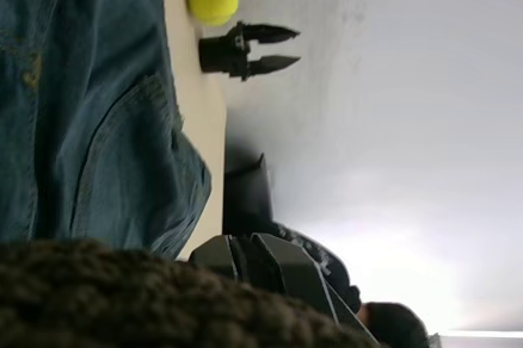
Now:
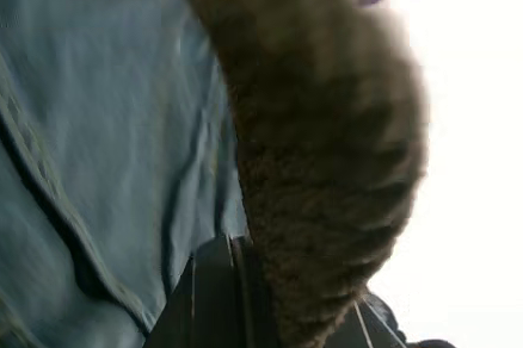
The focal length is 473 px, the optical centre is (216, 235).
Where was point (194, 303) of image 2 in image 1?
on the gripper
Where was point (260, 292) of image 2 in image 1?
on the gripper
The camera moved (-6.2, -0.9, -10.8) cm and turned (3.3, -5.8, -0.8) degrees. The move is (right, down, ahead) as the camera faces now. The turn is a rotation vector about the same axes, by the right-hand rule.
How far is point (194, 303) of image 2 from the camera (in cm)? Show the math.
In image 1: it moves with the camera, so can't triangulate
Depth by eye ≈ 6.7 cm
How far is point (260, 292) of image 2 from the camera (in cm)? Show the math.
In image 1: it moves with the camera, so can't triangulate
Depth by eye ≈ 6.8 cm
